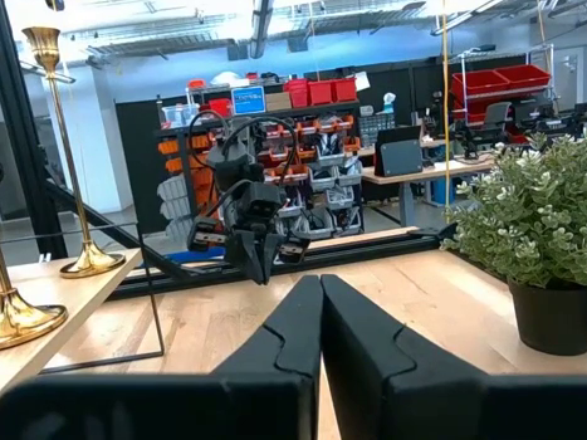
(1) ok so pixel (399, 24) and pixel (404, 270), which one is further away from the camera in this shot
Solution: pixel (399, 24)
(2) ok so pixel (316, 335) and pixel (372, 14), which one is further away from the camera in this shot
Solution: pixel (372, 14)
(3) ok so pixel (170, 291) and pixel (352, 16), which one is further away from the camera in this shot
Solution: pixel (352, 16)
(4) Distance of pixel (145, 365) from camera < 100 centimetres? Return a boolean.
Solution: true
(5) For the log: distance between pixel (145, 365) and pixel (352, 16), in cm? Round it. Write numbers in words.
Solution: five hundred twenty-four centimetres
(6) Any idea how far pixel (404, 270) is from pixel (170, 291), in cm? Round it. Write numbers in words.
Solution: forty-two centimetres
